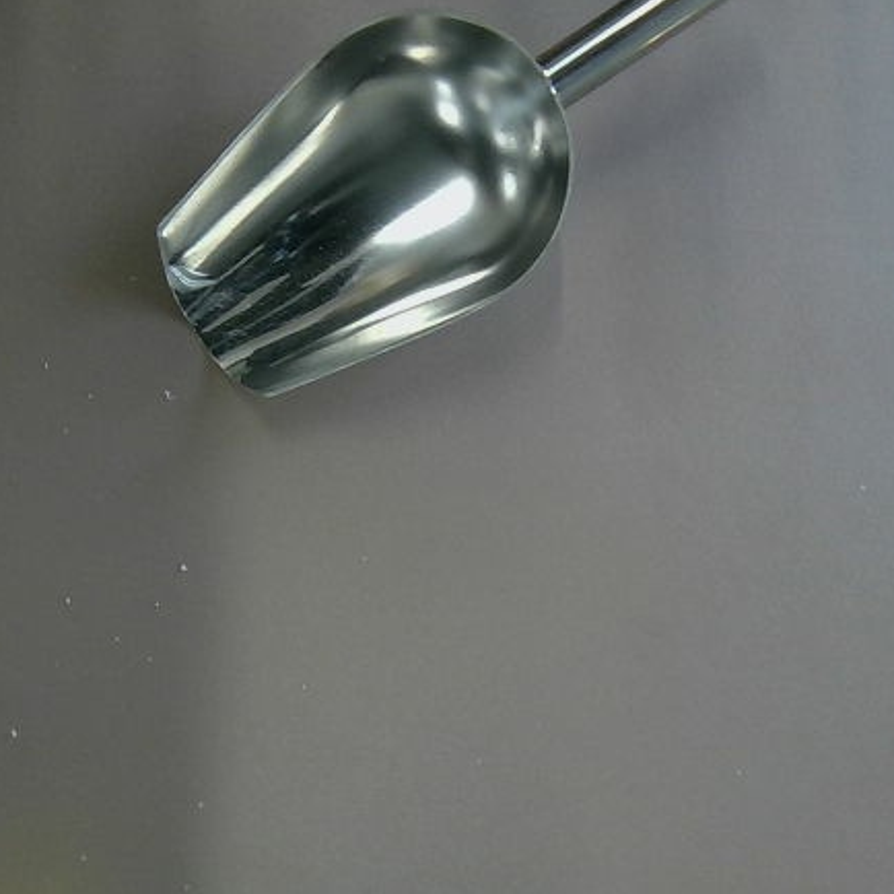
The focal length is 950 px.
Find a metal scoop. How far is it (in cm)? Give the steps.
Pixel: (369, 194)
Edge pixels: (407, 15), (563, 204)
Apparent size = √((563 - 407)² + (204 - 15)²) = 245 px
Actual size ≈ 7.8 cm
Distance from the camera = focal length · actual size / apparent size = 950 · 7.8 / 245 = 30.2 cm
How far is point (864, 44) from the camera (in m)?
0.35
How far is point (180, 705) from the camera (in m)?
0.34
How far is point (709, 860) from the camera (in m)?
0.35
